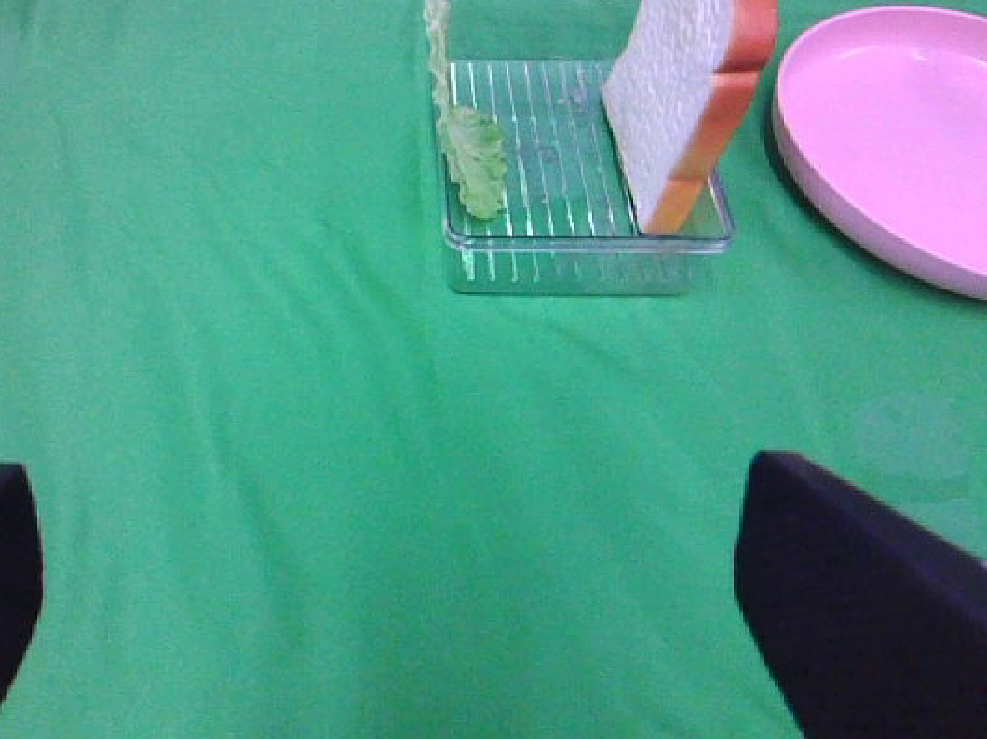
Q: Where is the bread vertically relative to where my hand is pointing, in the wrist camera image in cm? Tell me briefly.
A: 0.3 centimeters up in the tool frame.
Q: Measured only along the gripper's pointing direction, how far away from the fingertips is the bread in cm? Tell me briefly.
A: About 33.3 centimeters along the axis.
Q: What is the lateral distance, with direction, from the gripper tips to the bread in cm? Tell me briefly.
A: Roughly 14.1 centimeters right.
